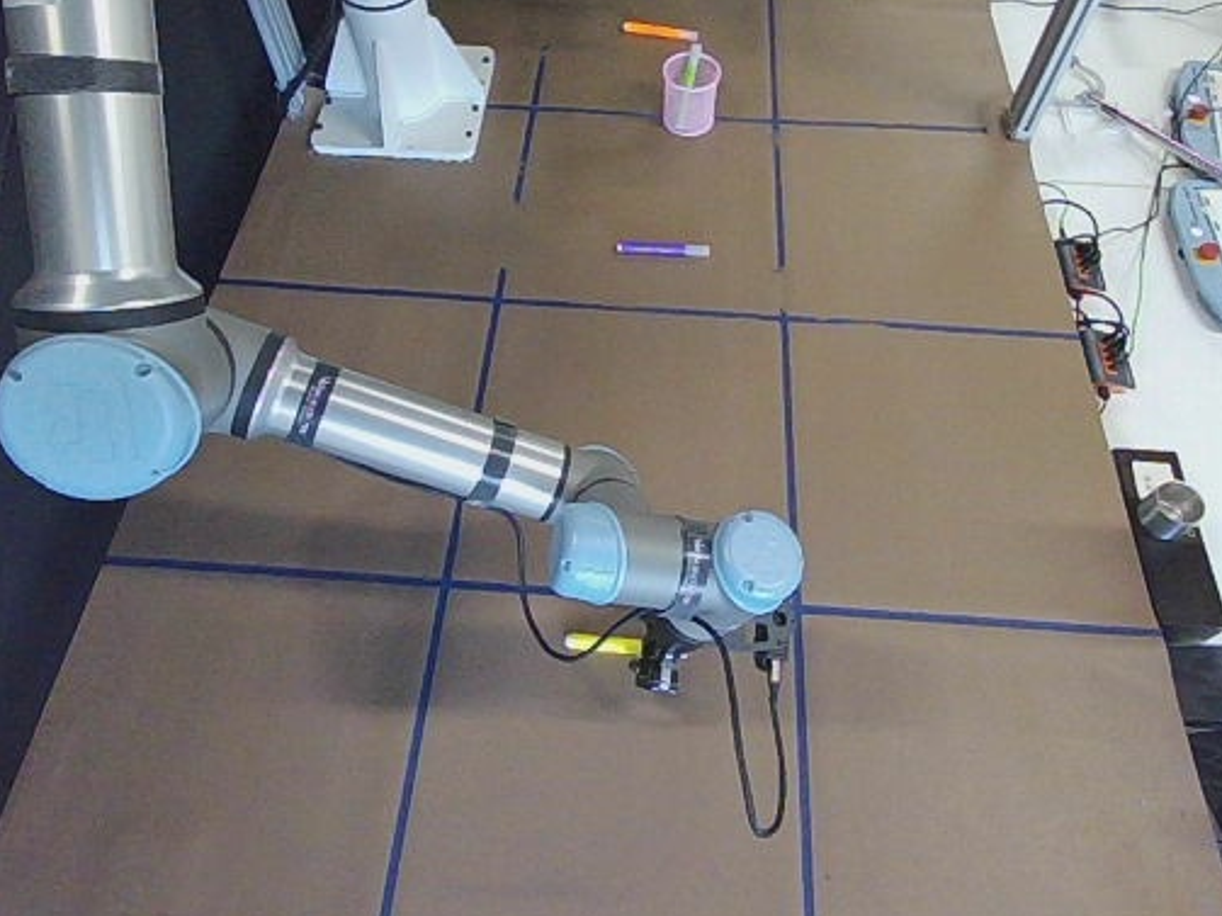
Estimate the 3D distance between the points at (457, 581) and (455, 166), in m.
0.67
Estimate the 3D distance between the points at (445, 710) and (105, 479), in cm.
49.8
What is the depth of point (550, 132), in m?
1.45
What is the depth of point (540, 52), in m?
1.57
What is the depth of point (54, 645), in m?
1.11
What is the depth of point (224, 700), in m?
0.95
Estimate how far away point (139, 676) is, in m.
0.97
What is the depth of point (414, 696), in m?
0.96
